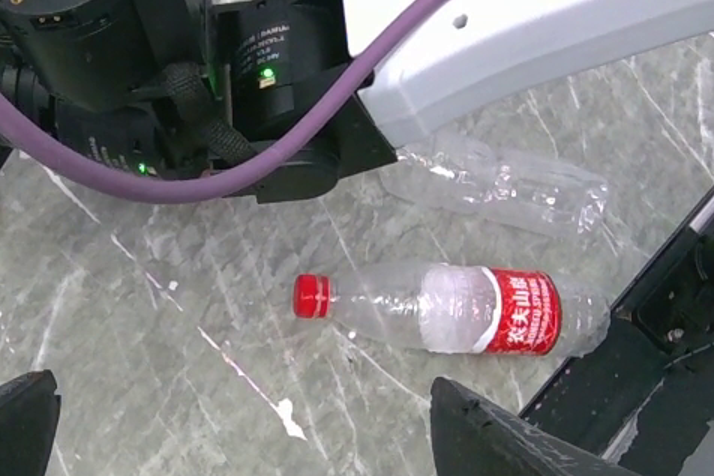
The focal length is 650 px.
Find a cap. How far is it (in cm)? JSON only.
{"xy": [311, 298], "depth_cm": 46.5}
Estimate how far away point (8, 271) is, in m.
0.483
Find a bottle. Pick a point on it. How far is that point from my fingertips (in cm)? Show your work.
Where the fingertips would meet: at (241, 389), depth ≈ 14.9 cm
Bottle: at (440, 308), depth ≈ 46.9 cm
Ahead = object depth - fingertip depth = 46.9 - 14.9 = 32.0 cm
Right of the fingertips ≈ 13.1 cm
Down from the fingertips ≈ -2.1 cm
Total distance = √(ahead² + right² + down²) = √(32.0² + 13.1² + (-2.1)²) = 34.6 cm
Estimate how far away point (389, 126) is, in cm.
26.2
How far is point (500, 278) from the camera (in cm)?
47.1
